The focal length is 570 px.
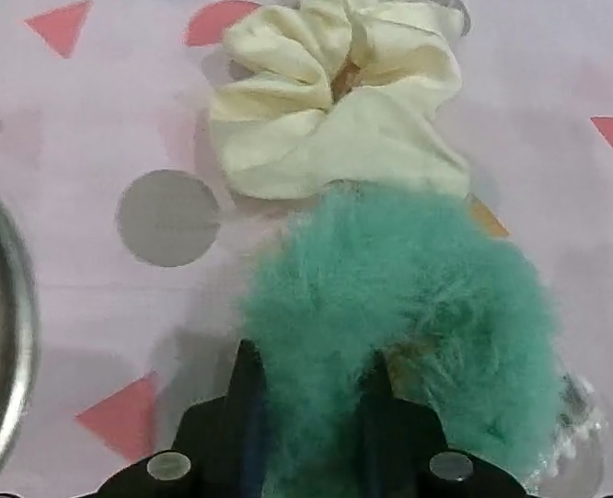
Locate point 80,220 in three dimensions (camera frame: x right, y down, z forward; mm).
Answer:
(-69, -8, 164)

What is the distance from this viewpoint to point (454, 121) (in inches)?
7.76

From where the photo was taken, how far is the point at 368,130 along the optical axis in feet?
0.490

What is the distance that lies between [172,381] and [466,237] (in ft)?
0.287

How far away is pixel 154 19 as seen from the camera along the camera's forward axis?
0.629ft

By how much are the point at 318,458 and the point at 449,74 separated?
107mm

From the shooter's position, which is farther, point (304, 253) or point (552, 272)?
point (552, 272)

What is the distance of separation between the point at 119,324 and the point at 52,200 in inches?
1.79

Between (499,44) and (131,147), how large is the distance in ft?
0.498

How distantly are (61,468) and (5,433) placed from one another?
19mm

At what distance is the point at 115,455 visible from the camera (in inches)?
5.60

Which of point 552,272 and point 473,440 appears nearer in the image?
point 473,440

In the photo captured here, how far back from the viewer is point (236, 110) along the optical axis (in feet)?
0.554

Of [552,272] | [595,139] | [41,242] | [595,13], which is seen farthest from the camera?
[595,13]

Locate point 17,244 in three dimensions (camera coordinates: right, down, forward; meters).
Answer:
(-0.088, 0.000, 0.157)

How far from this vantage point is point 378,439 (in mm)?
87

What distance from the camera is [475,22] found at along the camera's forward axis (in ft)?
0.710

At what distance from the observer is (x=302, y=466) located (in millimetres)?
110

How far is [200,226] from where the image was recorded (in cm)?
16.9

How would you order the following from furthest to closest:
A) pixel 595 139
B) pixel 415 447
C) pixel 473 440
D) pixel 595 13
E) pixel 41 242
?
1. pixel 595 13
2. pixel 595 139
3. pixel 41 242
4. pixel 473 440
5. pixel 415 447

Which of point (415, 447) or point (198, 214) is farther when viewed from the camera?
point (198, 214)

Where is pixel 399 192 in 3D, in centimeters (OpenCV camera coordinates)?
(2.2, -1.3, 13.2)

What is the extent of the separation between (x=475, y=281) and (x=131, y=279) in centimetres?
9.6
